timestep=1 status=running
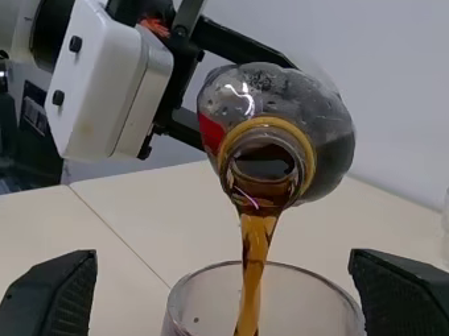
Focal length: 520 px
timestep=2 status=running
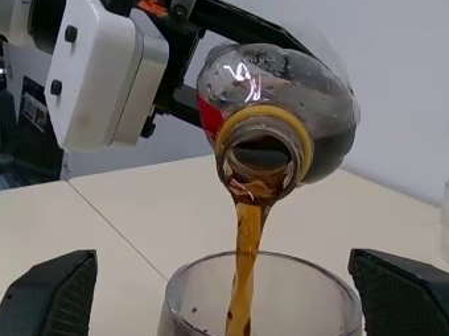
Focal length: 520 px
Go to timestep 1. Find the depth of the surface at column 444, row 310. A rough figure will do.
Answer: Approx. 7 cm
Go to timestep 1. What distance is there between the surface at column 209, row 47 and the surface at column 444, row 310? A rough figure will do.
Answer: Approx. 16 cm
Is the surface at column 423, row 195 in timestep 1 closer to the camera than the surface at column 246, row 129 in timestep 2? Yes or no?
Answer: No
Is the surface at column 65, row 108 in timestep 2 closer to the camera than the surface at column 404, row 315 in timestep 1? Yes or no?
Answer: No
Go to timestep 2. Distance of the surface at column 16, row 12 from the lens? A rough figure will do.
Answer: Approx. 21 cm
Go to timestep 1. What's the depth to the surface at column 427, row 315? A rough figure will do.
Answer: Approx. 7 cm
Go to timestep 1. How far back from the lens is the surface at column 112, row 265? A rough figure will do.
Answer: Approx. 51 cm
